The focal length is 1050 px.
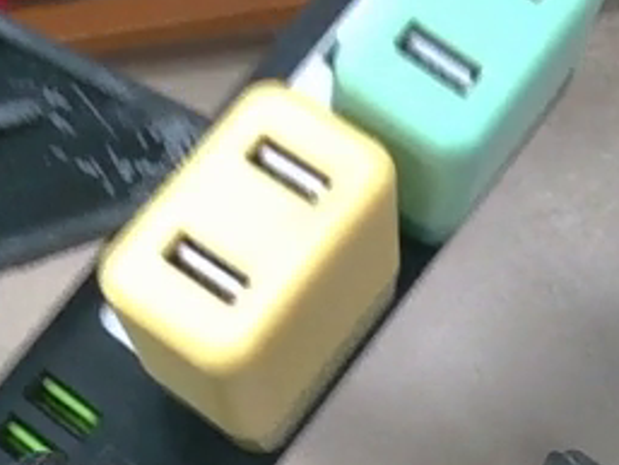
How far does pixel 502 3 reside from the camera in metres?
0.151

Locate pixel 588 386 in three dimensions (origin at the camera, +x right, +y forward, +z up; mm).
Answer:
(84, 312, -47)

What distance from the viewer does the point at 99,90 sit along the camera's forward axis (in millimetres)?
183

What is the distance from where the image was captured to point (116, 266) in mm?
138

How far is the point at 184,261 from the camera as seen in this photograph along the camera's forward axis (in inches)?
5.44

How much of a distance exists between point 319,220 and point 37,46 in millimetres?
69

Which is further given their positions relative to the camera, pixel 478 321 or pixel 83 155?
pixel 478 321

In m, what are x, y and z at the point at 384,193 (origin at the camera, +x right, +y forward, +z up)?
(0.010, 0.142, 0.005)

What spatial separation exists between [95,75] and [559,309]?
0.621 feet

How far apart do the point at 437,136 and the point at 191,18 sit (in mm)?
255

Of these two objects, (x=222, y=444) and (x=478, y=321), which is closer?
(x=222, y=444)

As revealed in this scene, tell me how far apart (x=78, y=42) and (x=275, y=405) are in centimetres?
28.0

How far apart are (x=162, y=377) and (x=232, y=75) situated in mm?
259

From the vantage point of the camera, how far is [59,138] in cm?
18.1

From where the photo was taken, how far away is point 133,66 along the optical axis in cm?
41.5

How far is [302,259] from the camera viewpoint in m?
0.136

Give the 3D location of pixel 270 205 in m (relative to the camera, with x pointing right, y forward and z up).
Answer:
(-0.005, 0.139, 0.003)

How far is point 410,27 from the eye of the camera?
15.2 cm

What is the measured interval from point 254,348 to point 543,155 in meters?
0.233

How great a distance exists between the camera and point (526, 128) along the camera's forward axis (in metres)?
0.161
